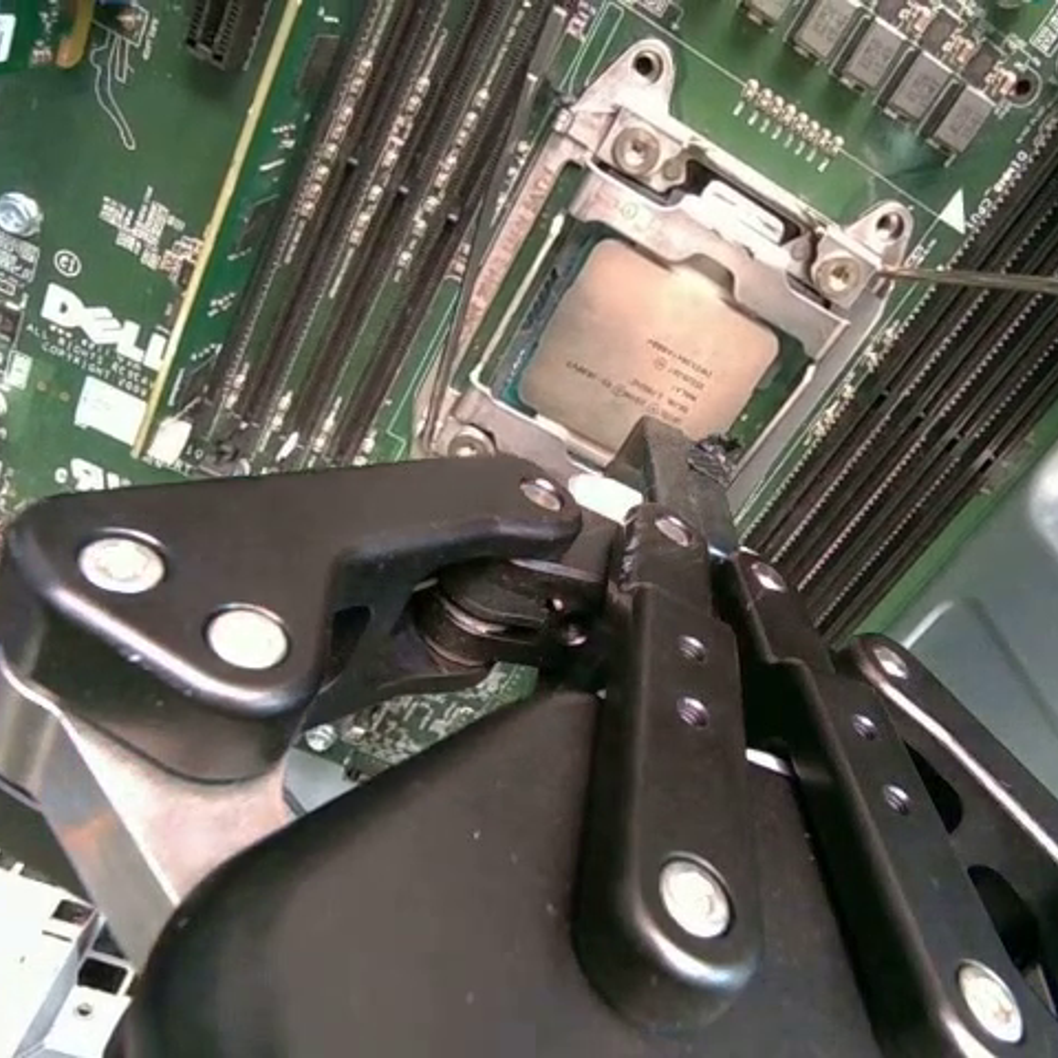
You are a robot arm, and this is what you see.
How much is the width of the chip @ [642, 336]? Use inches. Format: JSON -> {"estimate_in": 1.7}
distance camera the chip @ [642, 336]
Use inches. Format: JSON -> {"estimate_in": 6.8}
